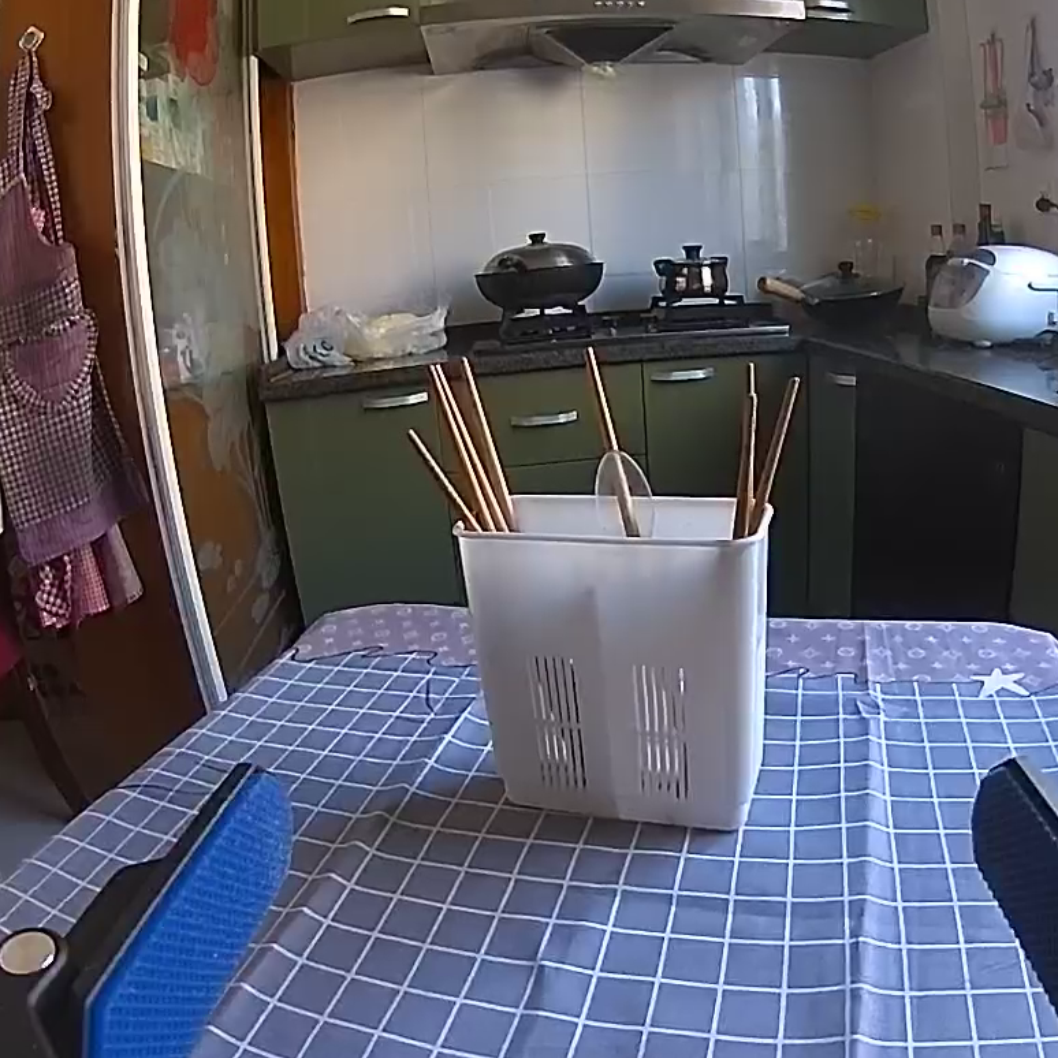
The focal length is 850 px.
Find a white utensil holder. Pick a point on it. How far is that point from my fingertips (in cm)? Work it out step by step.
Where the fingertips would meet: pixel (628, 776), depth ≈ 12.9 cm
White utensil holder: pixel (617, 651), depth ≈ 38.3 cm
Ahead = object depth - fingertip depth = 38.3 - 12.9 = 25.4 cm
Right of the fingertips ≈ -0.3 cm
Down from the fingertips ≈ 1.2 cm
Distance = sqrt(ahead^2 + right^2 + down^2) = sqrt(25.4^2 + (-0.3)^2 + 1.2^2) = 25.4 cm
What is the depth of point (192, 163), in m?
1.40
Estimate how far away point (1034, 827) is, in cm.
9.1
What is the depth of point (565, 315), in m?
2.08
